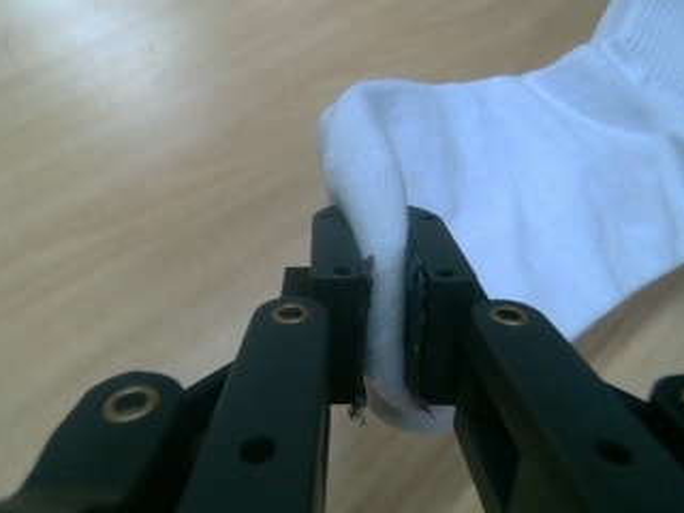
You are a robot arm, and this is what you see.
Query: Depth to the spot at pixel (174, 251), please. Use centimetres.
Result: 18.5
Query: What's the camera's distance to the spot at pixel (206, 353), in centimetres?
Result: 16.6
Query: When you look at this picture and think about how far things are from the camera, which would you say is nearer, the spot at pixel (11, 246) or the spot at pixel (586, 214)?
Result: spot at pixel (586, 214)
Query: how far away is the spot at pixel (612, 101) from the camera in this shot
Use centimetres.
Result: 16.4
